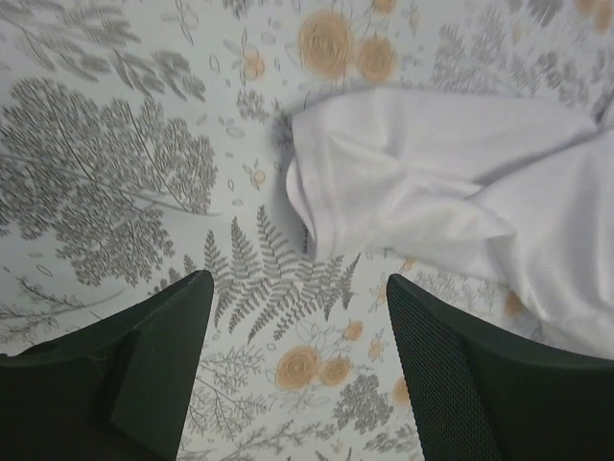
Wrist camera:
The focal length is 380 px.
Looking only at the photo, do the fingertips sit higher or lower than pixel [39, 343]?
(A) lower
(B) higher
B
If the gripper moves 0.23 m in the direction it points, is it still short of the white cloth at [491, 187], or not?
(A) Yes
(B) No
B
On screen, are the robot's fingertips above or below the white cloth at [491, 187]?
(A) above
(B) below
B
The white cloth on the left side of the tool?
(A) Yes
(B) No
B
